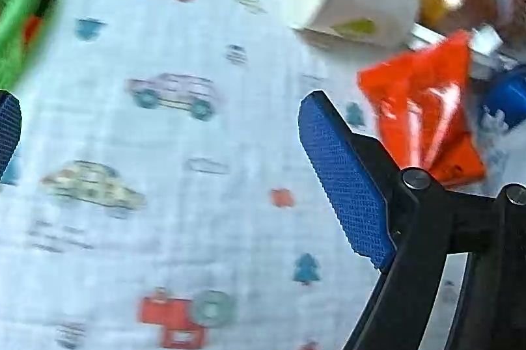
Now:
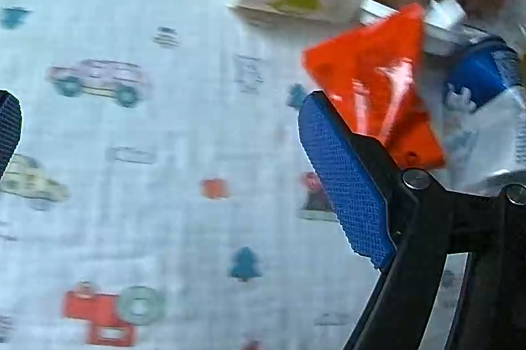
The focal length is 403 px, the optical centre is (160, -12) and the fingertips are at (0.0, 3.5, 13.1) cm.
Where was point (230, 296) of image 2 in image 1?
[292, 300]
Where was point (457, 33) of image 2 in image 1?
[495, 59]
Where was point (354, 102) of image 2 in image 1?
[408, 120]
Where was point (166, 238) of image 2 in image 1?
[236, 245]
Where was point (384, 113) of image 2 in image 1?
[434, 131]
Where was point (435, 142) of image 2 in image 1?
[477, 158]
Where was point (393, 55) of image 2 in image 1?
[442, 78]
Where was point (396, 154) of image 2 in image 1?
[442, 167]
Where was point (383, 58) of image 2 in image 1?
[432, 80]
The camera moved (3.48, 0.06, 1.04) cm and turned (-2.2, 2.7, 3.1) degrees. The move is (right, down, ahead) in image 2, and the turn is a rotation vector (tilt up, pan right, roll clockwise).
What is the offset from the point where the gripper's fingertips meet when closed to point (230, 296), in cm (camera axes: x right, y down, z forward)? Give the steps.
Match in image 1: (292, 300)
Lens distortion: too large to triangulate
Estimated depth ≈ 15.0 cm
Right of the camera ≈ 3.4 cm
Down from the camera ≈ 14.9 cm
From the fingertips = (right, down, depth) - fingertips = (3.4, 14.9, 15.0) - (0.0, 3.5, 13.1) = (3.4, 11.4, 1.9) cm
Would closing now pinch that exact spot? no
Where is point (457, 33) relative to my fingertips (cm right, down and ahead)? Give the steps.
Match in image 1: (495, 59)
Lens distortion: too large to triangulate
Estimated depth ≈ 20.7 cm
Right of the camera ≈ 19.2 cm
Down from the camera ≈ 2.9 cm
From the fingertips = (right, down, depth) - fingertips = (19.2, 2.9, 20.7) - (0.0, 3.5, 13.1) = (19.2, -0.6, 7.6) cm
Would closing now pinch that exact spot? no
